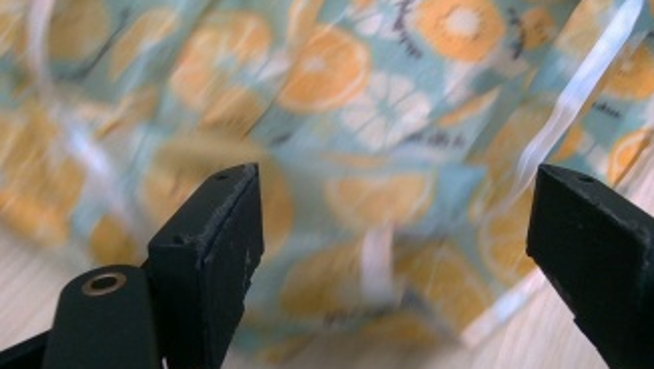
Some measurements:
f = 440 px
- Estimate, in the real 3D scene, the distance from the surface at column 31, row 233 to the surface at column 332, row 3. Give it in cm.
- ~17cm
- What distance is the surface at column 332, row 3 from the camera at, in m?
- ~0.22m
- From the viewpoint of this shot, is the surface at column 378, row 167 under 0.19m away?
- yes
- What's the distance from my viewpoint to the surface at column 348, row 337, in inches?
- ~6in
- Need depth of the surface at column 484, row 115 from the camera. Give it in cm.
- ~15cm
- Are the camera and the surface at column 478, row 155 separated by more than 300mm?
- no
